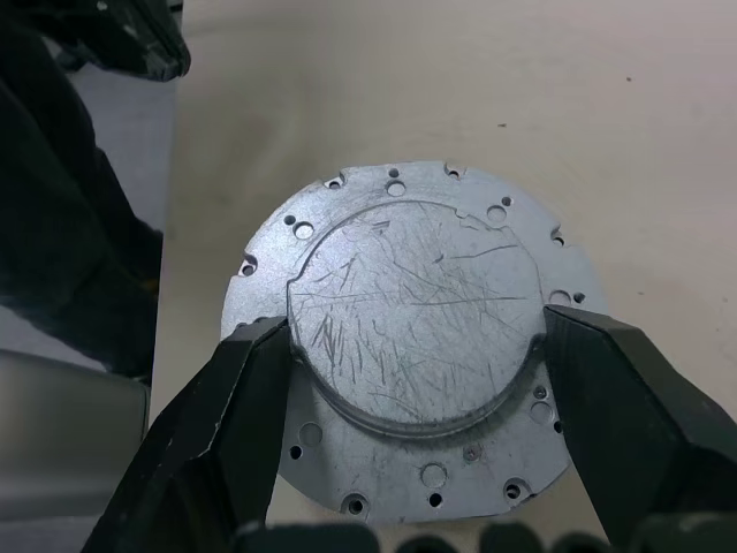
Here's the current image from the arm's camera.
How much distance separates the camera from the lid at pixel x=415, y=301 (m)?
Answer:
Its depth is about 0.097 m.
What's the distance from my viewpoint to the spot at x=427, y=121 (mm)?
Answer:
It's roughly 187 mm from the lens.
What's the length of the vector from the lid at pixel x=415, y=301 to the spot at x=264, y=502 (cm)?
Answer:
Estimated: 4.8 cm.
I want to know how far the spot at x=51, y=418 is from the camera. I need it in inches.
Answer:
It's roughly 9.6 in from the lens.
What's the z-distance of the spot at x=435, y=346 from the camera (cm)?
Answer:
Roughly 9.3 cm.
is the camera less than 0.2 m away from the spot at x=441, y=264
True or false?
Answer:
True.
